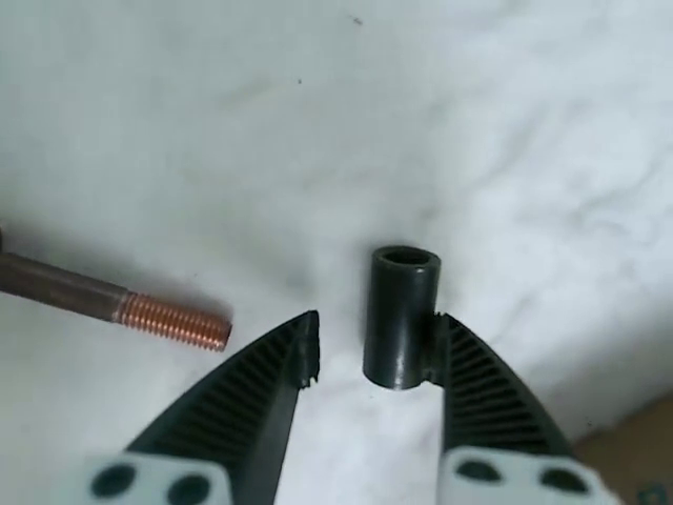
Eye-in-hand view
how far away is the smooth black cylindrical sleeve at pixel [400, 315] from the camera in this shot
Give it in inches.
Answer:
4.5 inches
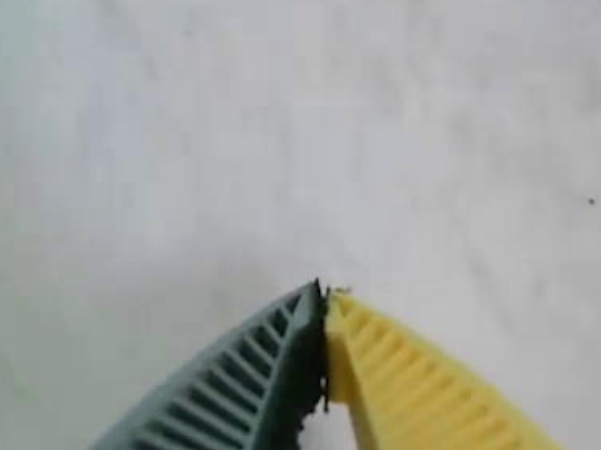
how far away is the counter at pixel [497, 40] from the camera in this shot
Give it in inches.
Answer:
5.9 inches
